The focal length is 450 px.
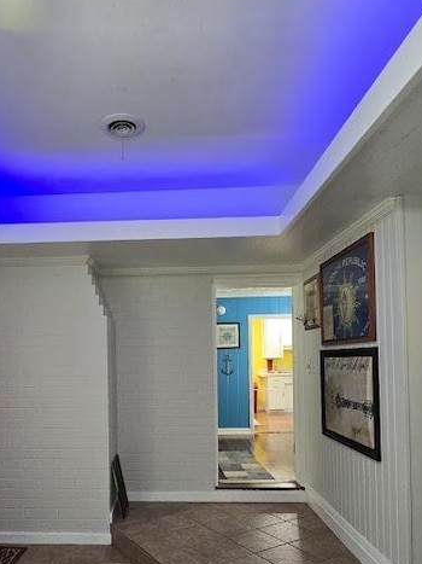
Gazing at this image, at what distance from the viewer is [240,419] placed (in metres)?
7.48

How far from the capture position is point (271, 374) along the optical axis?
30.4ft

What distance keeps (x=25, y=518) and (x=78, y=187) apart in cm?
272

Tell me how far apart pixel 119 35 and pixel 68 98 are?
50cm

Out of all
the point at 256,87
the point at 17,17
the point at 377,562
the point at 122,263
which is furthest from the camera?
the point at 122,263

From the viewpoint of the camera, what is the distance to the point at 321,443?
12.4 feet

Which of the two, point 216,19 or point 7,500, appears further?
point 7,500

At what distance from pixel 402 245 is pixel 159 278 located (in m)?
2.26

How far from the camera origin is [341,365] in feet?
10.9

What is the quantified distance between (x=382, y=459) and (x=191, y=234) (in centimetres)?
190

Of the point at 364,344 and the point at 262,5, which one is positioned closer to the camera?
the point at 262,5

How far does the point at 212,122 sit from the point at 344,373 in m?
1.90

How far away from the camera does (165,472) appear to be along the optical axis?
4.08 metres

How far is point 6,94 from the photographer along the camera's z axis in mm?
2137

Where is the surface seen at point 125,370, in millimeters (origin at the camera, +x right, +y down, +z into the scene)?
(-830, 863, 4191)

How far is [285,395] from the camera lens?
9.19 metres

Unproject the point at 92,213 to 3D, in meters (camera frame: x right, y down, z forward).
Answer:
(-0.95, -0.52, 3.55)

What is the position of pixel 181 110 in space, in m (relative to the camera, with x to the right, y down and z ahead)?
(-0.17, -0.83, 2.41)

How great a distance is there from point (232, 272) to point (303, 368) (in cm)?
114

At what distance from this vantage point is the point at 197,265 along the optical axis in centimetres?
421

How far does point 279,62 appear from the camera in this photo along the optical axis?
6.84ft

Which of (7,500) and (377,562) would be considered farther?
(7,500)

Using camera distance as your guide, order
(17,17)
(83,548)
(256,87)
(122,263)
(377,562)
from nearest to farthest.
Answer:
(17,17) → (256,87) → (377,562) → (83,548) → (122,263)
